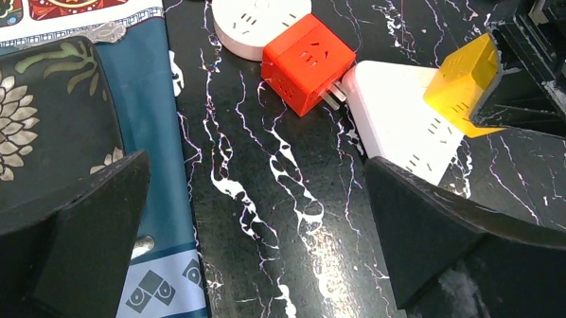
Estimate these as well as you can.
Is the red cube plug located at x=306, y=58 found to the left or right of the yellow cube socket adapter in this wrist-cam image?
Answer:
Left.
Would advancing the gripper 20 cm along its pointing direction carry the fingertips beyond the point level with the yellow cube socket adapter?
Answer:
Yep.
